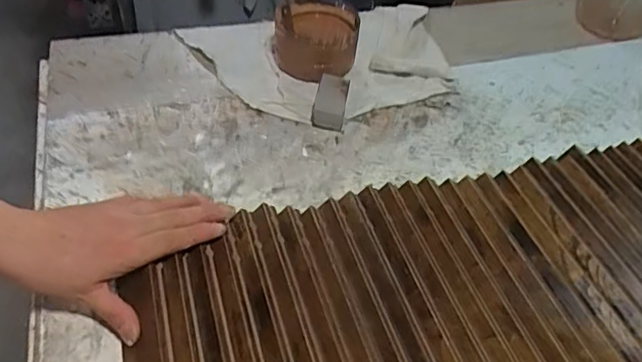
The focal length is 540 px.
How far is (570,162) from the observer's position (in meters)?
0.550

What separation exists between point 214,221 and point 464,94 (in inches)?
15.20

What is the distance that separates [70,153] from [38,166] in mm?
37

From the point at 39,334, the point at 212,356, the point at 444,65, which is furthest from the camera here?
the point at 444,65

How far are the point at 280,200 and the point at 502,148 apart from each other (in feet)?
0.859

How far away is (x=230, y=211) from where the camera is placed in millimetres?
468

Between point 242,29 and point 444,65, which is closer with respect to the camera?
point 444,65

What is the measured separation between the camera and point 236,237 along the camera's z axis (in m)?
0.454

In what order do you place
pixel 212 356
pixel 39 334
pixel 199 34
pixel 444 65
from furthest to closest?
pixel 199 34 > pixel 444 65 > pixel 39 334 > pixel 212 356

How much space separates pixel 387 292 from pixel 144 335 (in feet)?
0.613

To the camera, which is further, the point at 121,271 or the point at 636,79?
the point at 636,79

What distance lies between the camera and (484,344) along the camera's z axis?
40.6cm

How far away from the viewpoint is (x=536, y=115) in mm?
655

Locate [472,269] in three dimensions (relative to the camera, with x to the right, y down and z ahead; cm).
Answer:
(12.6, 7.3, 44.9)

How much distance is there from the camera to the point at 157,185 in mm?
542

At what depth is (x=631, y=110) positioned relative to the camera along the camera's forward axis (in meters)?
0.688

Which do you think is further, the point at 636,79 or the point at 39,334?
the point at 636,79

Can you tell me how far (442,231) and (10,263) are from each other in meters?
0.339

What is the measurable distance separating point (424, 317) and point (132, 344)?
0.722 feet

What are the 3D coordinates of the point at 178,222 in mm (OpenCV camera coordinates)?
(-114, 33, 430)

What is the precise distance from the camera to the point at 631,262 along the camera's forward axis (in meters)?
0.465

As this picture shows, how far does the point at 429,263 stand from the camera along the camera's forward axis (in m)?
0.448

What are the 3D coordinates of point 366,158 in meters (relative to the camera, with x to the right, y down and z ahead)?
(0.050, -0.025, 0.597)
